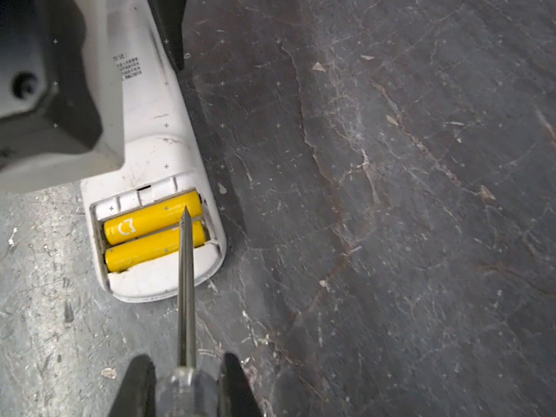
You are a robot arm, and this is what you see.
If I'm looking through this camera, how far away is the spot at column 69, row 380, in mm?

157

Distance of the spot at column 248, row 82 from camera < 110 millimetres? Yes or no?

No.

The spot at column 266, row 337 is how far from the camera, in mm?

171

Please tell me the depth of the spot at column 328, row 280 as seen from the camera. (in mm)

178

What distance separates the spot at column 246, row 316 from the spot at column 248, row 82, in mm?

105

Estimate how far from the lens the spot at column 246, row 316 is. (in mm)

171

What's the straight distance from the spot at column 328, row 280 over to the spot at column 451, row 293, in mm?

48

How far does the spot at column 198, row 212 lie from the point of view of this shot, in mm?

160

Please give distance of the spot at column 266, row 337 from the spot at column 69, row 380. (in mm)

85

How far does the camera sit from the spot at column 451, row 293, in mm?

183

